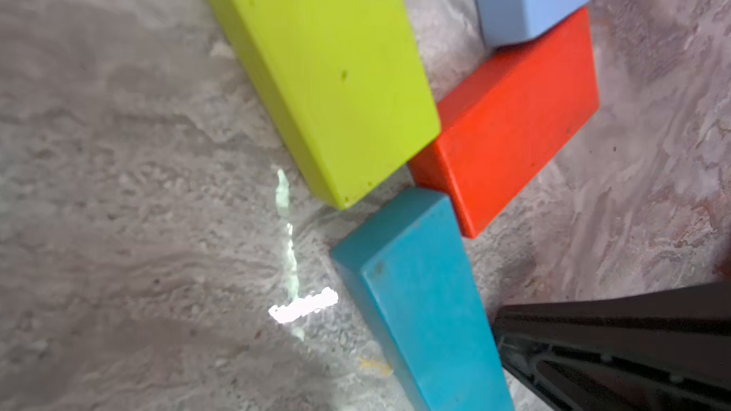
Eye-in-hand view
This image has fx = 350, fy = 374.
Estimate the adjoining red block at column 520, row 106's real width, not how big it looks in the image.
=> about 1.3 inches
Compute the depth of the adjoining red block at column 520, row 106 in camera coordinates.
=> about 3.5 inches
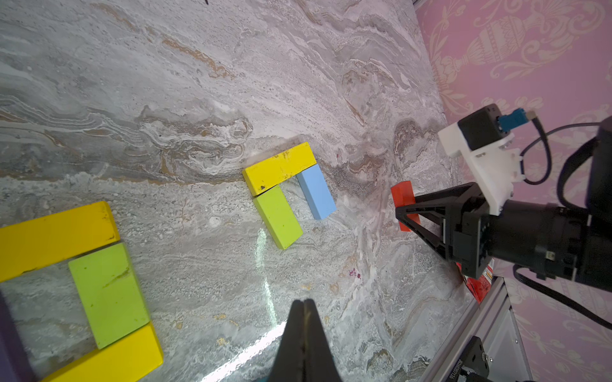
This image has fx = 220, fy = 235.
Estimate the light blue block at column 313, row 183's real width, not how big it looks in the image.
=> about 1.2 inches
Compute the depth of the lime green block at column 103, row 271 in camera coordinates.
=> about 6.0 inches
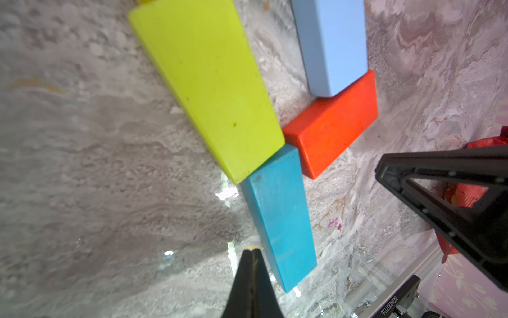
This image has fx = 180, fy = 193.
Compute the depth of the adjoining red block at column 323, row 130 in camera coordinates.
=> about 3.6 inches
